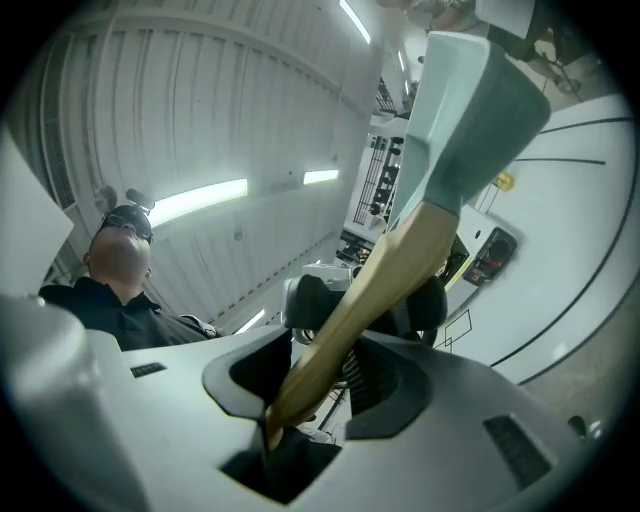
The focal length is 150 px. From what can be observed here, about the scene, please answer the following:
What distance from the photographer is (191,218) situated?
1.215 metres

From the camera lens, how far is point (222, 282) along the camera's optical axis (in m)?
2.116

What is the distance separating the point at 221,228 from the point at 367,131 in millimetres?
4365

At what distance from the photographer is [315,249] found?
4395 mm

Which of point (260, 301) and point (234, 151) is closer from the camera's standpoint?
point (234, 151)

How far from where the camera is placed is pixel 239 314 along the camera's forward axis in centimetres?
251.4

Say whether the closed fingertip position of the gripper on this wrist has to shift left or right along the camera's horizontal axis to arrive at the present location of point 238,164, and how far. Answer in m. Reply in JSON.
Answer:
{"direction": "left", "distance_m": 0.995}

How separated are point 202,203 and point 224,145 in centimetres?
76.1

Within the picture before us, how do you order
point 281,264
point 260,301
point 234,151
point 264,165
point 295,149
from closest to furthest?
point 234,151
point 264,165
point 295,149
point 260,301
point 281,264

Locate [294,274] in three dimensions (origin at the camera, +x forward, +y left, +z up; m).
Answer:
(3.733, 0.672, -0.535)

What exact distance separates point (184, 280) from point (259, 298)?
157.5 cm

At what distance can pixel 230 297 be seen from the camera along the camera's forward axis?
94.34 inches

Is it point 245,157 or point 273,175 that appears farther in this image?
point 273,175

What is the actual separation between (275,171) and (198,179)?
113.8cm

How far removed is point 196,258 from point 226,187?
3.369 ft

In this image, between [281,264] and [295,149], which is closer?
[295,149]

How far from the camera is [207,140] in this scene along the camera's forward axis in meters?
1.090

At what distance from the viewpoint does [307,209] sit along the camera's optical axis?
3.328 meters

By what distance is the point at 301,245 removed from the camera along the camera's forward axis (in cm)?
386.2

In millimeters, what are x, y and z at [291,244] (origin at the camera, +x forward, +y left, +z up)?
(3429, 685, 204)

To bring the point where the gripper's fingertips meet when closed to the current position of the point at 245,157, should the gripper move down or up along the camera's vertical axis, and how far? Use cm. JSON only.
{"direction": "up", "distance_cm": 124.2}

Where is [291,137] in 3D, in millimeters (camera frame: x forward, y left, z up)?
(1962, 457, 1788)

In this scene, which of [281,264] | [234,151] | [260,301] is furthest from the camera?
[281,264]

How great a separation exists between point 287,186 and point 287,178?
0.141 m

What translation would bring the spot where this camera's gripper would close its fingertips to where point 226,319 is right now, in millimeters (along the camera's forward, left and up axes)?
(2211, 1694, -1138)

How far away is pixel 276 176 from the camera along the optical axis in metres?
2.138

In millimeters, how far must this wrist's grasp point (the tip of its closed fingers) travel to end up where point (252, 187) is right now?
2231
